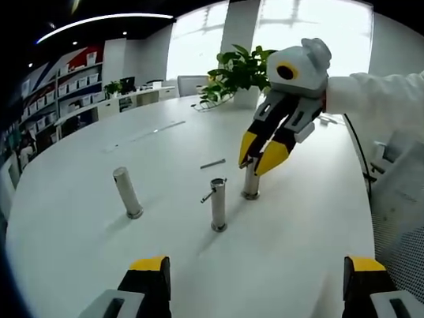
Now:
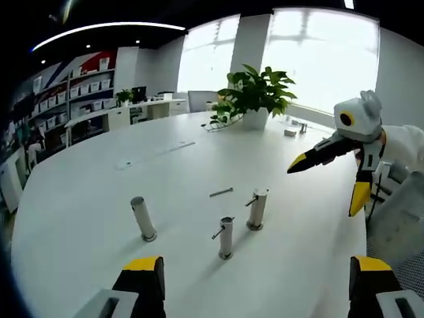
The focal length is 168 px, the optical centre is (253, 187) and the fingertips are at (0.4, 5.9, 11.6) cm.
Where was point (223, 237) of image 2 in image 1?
[215, 206]
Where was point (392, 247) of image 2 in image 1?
[397, 217]
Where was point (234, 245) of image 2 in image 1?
[228, 216]
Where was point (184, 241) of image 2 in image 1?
[173, 214]
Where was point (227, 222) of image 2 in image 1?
[219, 184]
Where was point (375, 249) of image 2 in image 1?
[380, 221]
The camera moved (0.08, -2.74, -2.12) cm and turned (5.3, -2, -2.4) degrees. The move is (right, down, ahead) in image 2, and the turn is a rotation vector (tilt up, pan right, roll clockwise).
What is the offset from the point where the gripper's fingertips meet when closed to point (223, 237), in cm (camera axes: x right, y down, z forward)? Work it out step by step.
Same point in image 1: (215, 206)
Lens distortion: too large to triangulate
Depth ≈ 18.1 cm
Right of the camera ≈ -3.4 cm
Down from the camera ≈ 5.6 cm
Offset = (right, down, depth) - fingertips = (-3.4, 5.6, 18.1) - (0.4, 5.9, 11.6) = (-3.8, -0.3, 6.5) cm
Would the fingertips close on that exact spot? no
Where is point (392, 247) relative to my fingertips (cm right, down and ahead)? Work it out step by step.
Same point in image 1: (397, 217)
Lens distortion: significant, but it mostly cancels in the depth
Corrected for the turn = (397, 217) rotated by (-5.3, 2, 2.4) degrees = (409, 241)
Parallax in x = 409 - 392 = 17 px
Pixels from centre = 409 - 253 = 156 px
Depth = (focal length · move right - pixels from centre · move ahead) / parallax = (168 · 0.08 - 156 · (-2.12)) / 17 = (13.44 - (-330.72)) / 17 = 344.16 / 17 = 20.2 cm
Right of the camera ≈ 24.0 cm
Down from the camera ≈ 10.5 cm
Offset = (right, down, depth) - fingertips = (24.0, 10.5, 20.2) - (0.4, 5.9, 11.6) = (23.6, 4.6, 8.6) cm
Would the fingertips close on that exact spot? no
